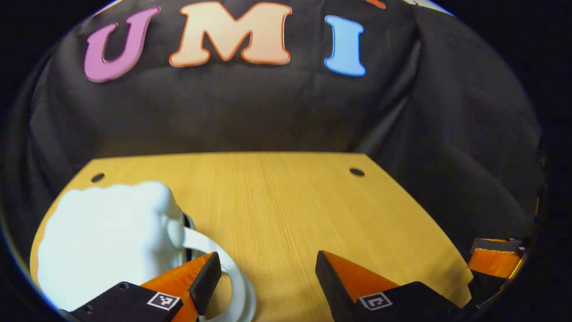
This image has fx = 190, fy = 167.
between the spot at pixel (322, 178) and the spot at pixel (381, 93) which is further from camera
The spot at pixel (381, 93).
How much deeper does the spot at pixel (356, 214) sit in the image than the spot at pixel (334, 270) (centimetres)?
Roughly 28.6 cm.
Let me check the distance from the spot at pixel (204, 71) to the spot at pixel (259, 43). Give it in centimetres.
Roughly 18.7 cm.
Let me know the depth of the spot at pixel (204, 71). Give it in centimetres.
Roughly 44.6 cm.
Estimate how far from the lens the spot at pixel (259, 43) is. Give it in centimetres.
Roughly 44.6 cm.
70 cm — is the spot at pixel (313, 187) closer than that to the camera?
Yes.
